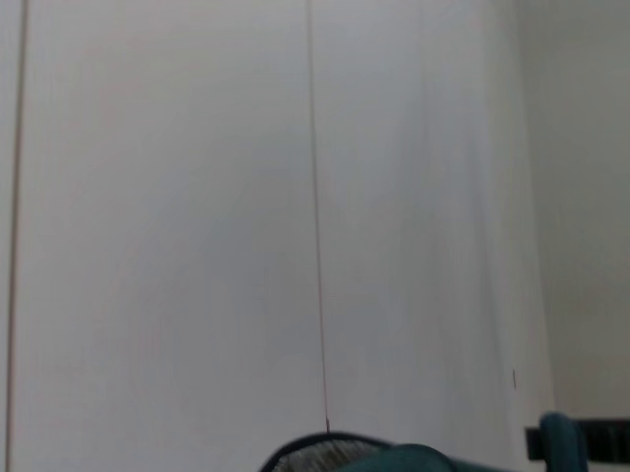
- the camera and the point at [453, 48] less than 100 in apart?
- Yes.
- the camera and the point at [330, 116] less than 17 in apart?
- No.
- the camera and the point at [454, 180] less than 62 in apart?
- Yes.
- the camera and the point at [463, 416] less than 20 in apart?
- No.
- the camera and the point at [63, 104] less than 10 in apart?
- No.
